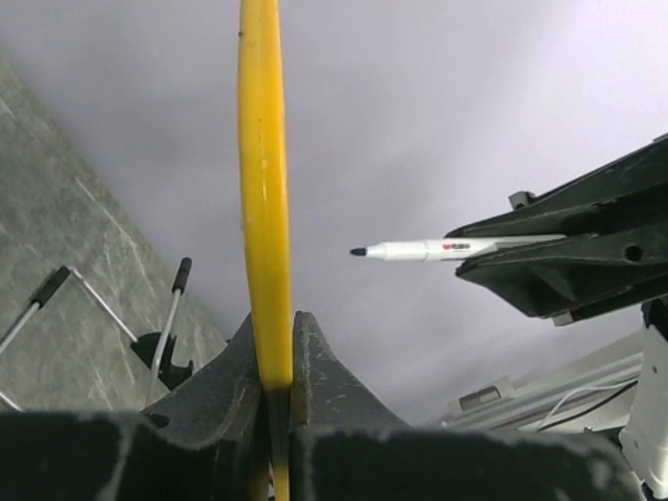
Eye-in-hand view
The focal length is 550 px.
point <413, 214> camera range	70.6 cm
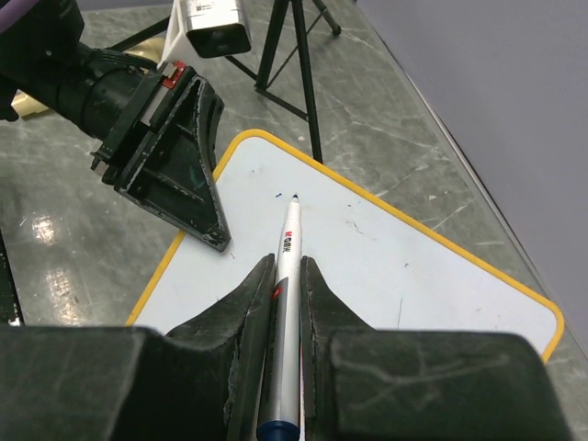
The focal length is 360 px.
point <50, 166> camera range	48.0 cm
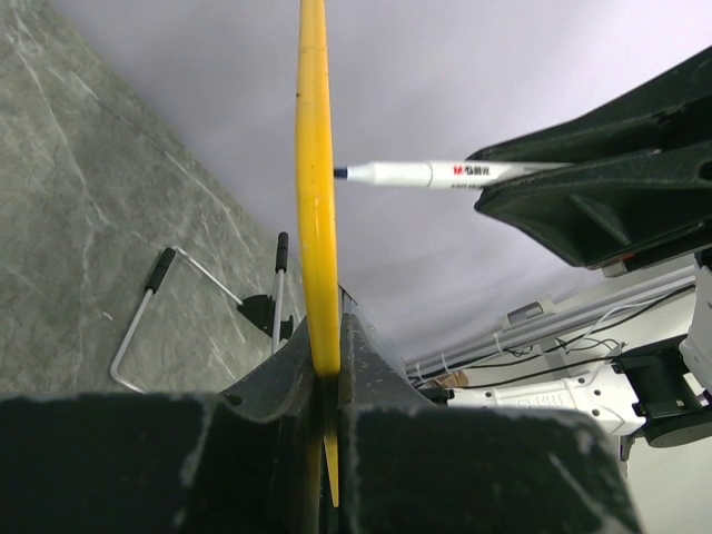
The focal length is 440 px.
point <176, 161> camera range	49.5 cm
